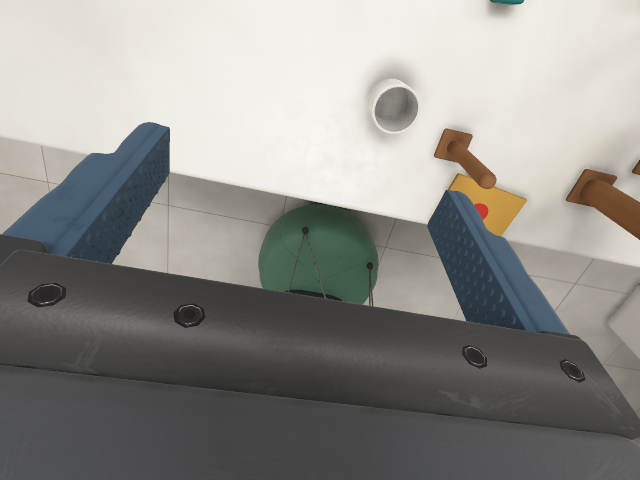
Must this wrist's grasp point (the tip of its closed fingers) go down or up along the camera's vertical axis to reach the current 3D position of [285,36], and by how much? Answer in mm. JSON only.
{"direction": "up", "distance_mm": 303}

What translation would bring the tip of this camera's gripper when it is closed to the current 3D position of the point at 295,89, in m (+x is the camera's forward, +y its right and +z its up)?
(0.483, -0.039, 0.235)

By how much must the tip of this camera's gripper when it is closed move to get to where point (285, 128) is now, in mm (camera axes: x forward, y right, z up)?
(518, -59, 178)

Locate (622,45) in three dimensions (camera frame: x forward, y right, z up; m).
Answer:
(0.598, 0.492, 0.316)

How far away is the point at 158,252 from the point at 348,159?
1.350 meters

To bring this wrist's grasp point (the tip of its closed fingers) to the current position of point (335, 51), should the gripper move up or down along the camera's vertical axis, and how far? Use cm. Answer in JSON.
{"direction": "up", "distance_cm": 28.5}

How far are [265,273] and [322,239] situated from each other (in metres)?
0.292

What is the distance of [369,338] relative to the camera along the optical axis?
0.064 metres

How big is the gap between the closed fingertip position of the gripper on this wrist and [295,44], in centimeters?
53.5

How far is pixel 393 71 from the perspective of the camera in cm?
61.8

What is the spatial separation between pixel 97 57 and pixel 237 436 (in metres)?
0.741

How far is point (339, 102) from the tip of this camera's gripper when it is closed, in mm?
541

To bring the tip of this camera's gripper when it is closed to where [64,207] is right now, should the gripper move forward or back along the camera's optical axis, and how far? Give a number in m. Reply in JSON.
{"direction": "back", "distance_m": 0.063}

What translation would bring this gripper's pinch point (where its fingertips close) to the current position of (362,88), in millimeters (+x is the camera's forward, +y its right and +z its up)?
(482, 77, 236)

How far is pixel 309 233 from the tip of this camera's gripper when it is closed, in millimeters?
1300

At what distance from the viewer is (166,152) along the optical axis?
0.446 feet

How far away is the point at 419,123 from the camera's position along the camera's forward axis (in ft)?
2.177

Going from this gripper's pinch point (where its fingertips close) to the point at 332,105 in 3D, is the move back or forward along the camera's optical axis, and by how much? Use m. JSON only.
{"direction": "forward", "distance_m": 0.497}

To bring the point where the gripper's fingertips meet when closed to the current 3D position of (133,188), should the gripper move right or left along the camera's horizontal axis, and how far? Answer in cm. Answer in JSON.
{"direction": "left", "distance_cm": 5.2}

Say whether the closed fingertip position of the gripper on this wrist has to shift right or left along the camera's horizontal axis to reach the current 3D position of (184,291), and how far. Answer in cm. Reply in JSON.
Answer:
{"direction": "left", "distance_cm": 1.9}
